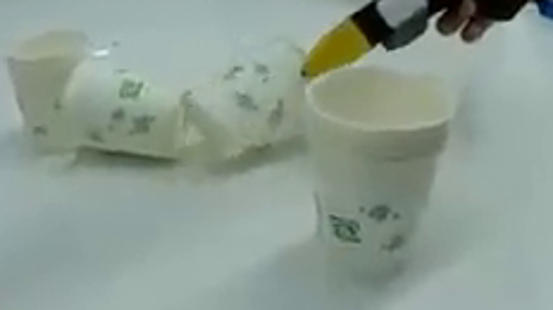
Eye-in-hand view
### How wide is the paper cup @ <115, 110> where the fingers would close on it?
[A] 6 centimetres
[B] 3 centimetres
[A]

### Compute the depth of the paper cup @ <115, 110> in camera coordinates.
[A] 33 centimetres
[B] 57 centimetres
[A]

